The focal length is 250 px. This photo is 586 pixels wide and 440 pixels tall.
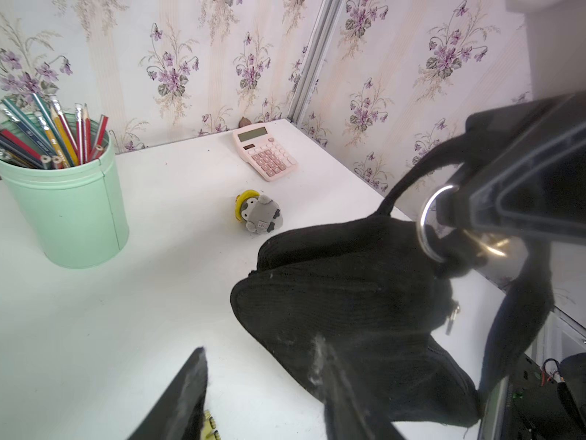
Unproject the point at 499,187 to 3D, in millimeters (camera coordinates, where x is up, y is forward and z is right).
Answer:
(12, 104, 79)

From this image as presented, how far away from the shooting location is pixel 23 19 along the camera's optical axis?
0.935 ft

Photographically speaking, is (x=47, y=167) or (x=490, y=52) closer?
(x=47, y=167)

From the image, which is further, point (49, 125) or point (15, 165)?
point (49, 125)

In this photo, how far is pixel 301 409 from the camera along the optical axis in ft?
0.994

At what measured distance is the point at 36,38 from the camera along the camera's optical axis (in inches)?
11.92

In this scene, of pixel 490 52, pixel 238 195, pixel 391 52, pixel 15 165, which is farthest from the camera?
pixel 391 52

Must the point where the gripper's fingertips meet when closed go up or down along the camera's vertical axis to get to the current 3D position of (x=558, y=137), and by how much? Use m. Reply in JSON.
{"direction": "up", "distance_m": 0.079}

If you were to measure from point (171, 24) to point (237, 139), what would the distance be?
0.757 ft

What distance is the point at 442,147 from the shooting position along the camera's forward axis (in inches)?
5.27

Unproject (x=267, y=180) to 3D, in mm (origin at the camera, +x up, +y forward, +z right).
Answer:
(83, 549, -62)

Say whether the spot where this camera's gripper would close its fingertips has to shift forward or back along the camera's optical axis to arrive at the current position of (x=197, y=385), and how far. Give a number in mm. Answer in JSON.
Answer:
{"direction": "back", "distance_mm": 24}

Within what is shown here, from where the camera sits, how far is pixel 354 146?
31.15 inches

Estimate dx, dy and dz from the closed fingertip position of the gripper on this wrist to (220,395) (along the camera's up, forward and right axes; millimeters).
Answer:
(-140, 184, -75)

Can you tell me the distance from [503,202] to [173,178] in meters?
0.480

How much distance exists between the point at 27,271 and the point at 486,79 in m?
0.866

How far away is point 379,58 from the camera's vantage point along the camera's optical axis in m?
0.666

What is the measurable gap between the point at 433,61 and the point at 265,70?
40.4cm

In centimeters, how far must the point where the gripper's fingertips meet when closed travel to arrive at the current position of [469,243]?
9.2

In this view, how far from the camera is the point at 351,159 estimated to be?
81.3cm

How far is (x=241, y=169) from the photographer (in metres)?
0.547

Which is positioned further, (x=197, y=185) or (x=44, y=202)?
(x=197, y=185)

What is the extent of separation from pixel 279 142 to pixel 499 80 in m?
0.485

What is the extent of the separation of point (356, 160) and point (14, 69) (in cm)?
77.2

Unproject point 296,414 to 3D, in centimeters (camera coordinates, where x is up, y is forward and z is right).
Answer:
(-21.7, 29.8, 0.2)

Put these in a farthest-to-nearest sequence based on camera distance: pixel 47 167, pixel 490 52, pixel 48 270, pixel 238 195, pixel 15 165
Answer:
pixel 490 52 → pixel 238 195 → pixel 48 270 → pixel 47 167 → pixel 15 165

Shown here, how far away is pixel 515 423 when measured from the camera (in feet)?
1.292
